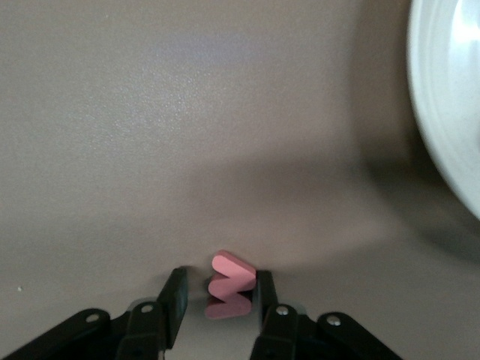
Query: my fingertips and the plate @ (444, 28): how far apart?
Result: Around 16.2 cm.
